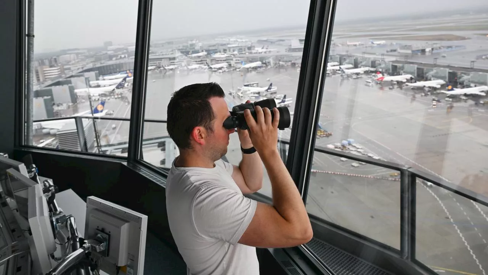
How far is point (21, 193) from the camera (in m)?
1.692
